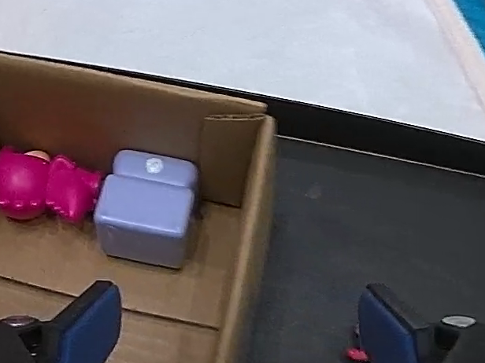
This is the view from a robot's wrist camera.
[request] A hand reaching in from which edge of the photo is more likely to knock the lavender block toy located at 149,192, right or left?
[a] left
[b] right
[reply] [a]
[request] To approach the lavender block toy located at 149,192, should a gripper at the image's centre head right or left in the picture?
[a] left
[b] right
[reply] [a]
